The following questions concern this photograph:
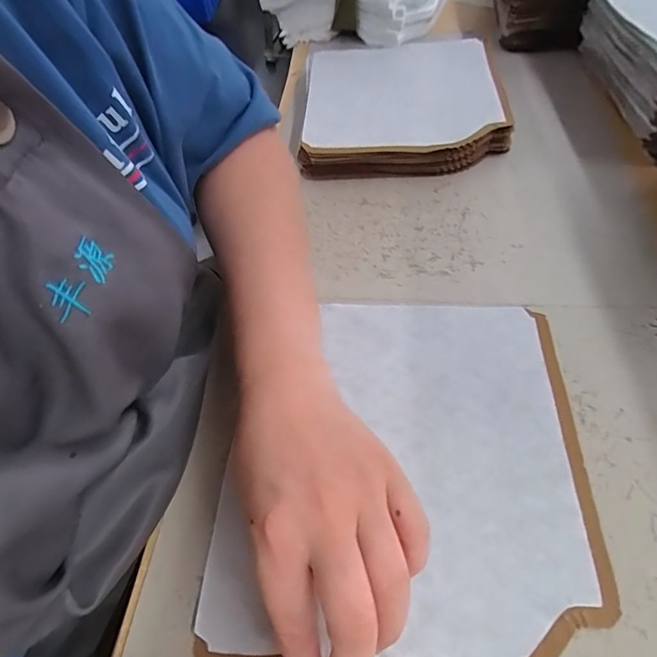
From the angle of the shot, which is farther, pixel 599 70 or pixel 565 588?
pixel 599 70

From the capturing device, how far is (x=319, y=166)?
0.454 meters

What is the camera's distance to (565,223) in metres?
0.398

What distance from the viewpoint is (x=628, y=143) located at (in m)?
0.465

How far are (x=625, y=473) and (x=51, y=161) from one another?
34.3cm

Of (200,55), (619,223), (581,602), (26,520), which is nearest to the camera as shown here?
(26,520)

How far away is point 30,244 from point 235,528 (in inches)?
7.10

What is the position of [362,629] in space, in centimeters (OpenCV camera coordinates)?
(1.3, 11.7, 17.1)

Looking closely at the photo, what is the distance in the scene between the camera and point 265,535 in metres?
0.189

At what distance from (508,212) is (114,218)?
344 millimetres

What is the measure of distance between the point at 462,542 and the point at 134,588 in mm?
184

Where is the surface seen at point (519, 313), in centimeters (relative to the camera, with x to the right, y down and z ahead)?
(14.9, -1.2, 34.3)

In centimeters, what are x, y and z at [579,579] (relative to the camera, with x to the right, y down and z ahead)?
(13.4, 13.4, 23.5)

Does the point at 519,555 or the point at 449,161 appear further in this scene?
the point at 449,161

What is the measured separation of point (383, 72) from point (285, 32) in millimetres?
219

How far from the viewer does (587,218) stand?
405 mm

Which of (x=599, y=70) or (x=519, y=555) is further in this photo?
(x=599, y=70)

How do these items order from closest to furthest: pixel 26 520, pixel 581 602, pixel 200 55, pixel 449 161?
pixel 26 520, pixel 581 602, pixel 200 55, pixel 449 161

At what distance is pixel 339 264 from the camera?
15.26 inches

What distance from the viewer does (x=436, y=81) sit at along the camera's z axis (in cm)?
51.3

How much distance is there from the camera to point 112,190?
0.206m

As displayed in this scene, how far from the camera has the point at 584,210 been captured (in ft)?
1.342

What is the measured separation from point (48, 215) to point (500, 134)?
0.431 metres
